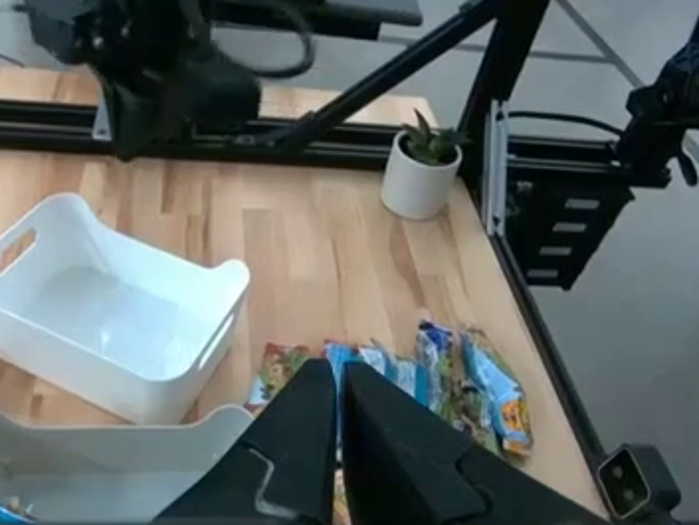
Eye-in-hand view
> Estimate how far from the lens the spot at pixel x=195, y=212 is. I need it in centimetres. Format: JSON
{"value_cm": 66.7}
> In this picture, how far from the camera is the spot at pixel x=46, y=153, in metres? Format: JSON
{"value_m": 0.687}
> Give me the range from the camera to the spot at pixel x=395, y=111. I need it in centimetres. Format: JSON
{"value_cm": 86.5}
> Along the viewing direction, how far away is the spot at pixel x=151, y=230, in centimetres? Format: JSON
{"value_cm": 63.4}
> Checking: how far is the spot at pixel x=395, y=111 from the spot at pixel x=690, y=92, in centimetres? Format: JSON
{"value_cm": 33.7}
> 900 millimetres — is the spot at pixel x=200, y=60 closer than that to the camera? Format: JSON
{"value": true}
